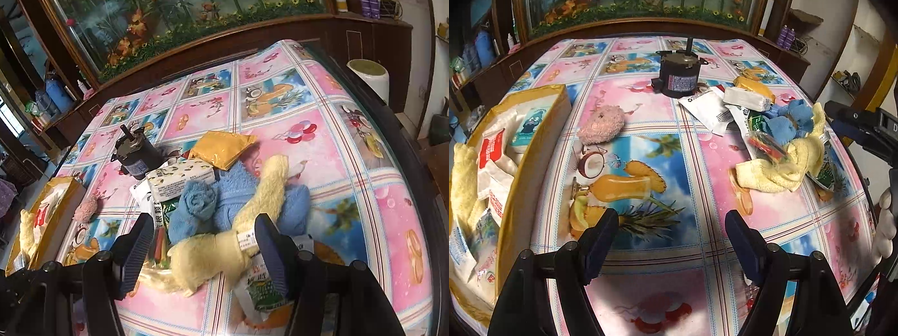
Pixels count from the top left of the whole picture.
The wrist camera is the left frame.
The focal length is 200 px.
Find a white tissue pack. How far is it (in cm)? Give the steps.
Location: (180, 182)
Edges: (150, 189), (211, 165)
Apparent size = sqrt((211 - 150)**2 + (189 - 165)**2) = 66 px
True size ~ 7.5 cm
Depth = focal length * true size / apparent size = 200 * 7.5 / 66 = 22.7 cm
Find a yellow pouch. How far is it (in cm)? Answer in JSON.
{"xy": [222, 146], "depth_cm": 25.2}
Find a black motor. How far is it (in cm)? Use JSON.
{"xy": [138, 153], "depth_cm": 28.6}
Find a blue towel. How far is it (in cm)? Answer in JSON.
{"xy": [225, 201], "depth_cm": 19.1}
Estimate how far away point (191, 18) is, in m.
1.03
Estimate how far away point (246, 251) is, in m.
0.15
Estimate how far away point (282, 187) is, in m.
0.17
